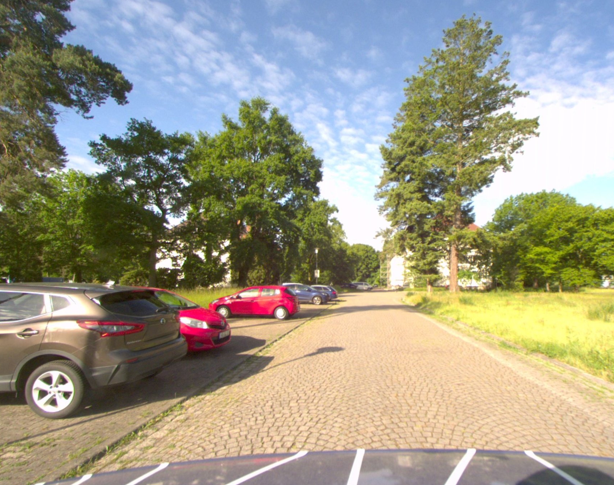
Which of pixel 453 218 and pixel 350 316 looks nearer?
pixel 350 316

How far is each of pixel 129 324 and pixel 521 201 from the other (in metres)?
62.4

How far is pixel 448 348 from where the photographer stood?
7.41 m

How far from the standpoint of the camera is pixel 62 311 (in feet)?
14.2

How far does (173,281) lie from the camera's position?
146 feet

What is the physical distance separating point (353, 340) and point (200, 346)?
3993 mm

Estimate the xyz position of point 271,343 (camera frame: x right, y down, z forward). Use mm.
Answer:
(-935, 2881, 9359)

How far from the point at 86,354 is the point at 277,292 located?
34.4ft

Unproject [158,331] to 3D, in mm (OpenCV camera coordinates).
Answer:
(-2049, 1297, 4977)

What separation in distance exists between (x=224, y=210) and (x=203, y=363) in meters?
41.5

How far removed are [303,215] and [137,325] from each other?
135 ft

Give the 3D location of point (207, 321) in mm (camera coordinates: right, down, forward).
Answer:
(-2098, 1777, 7518)

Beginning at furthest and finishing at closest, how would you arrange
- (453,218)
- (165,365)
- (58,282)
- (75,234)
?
(58,282)
(75,234)
(453,218)
(165,365)

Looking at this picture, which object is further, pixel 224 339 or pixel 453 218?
pixel 453 218

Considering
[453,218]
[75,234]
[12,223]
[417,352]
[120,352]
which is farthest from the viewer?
[75,234]

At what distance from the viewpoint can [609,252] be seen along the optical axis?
91.8 feet

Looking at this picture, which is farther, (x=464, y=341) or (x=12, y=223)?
(x=12, y=223)

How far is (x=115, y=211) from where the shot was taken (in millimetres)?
30178

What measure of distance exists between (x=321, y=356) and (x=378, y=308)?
516 inches

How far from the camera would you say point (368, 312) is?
17.0m

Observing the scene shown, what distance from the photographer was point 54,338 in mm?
4190

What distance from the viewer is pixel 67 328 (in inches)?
170

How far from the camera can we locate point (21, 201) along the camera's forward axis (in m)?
24.1
